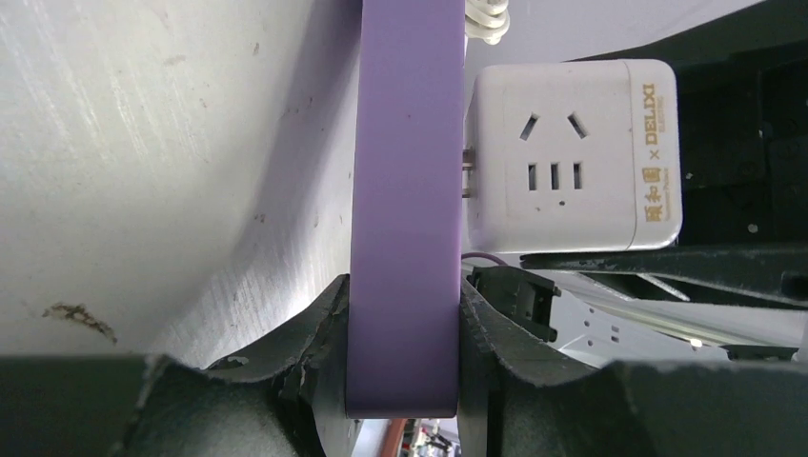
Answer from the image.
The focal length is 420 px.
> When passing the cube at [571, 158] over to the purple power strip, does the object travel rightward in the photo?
no
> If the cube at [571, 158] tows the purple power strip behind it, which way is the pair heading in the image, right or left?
right
